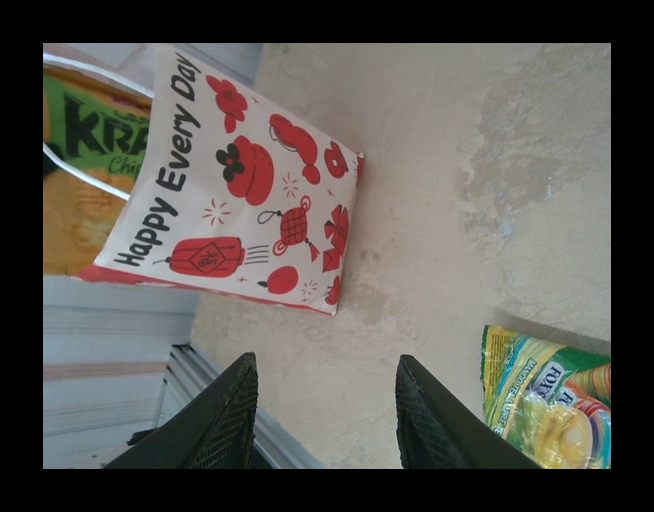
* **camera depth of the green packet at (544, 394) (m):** 0.240
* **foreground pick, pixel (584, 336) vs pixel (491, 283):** pixel (584, 336)
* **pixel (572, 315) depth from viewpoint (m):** 0.260
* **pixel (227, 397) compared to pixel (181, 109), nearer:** pixel (227, 397)
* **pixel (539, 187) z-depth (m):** 0.291
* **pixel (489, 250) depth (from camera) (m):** 0.312
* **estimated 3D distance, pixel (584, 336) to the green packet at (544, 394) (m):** 0.054
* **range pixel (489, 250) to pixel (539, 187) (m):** 0.065
